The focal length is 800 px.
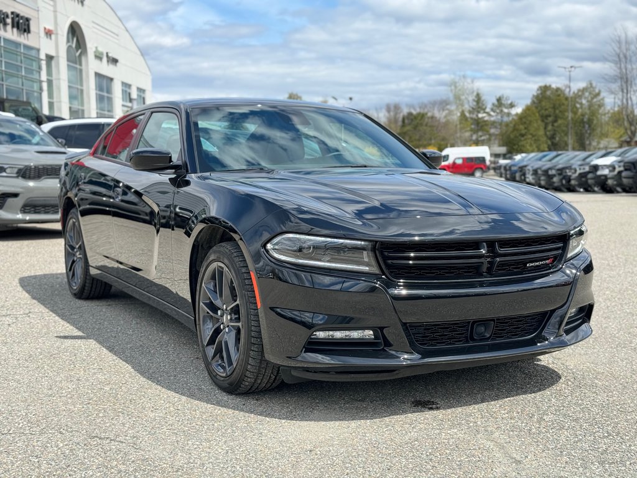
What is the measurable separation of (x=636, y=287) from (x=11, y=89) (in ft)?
127

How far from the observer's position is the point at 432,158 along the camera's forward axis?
19.1 ft

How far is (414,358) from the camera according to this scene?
3.49m

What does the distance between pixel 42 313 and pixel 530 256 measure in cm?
390

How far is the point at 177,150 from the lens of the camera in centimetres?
492

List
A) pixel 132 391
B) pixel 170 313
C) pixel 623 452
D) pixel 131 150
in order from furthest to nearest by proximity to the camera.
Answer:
pixel 131 150, pixel 170 313, pixel 132 391, pixel 623 452

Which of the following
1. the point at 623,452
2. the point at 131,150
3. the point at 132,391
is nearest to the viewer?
the point at 623,452

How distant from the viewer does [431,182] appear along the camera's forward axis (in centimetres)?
430

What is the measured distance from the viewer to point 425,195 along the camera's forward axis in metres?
3.91

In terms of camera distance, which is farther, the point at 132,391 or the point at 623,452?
the point at 132,391

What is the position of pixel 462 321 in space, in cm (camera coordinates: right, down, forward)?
(64, 37, 354)

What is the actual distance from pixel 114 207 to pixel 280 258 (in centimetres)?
238

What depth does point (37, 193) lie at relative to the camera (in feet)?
35.5

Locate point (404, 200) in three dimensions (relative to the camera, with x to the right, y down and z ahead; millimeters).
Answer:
(408, -186, 3809)

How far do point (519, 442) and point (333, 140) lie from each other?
96.2 inches

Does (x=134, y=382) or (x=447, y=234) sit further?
(x=134, y=382)

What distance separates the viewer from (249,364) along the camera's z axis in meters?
3.75

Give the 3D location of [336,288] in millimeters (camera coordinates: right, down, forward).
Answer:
(76, 212, 3414)

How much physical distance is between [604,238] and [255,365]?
29.8ft

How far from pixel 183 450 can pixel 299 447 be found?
0.47 metres

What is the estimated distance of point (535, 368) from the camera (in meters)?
4.42

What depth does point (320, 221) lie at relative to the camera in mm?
3527

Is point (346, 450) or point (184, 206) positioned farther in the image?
point (184, 206)
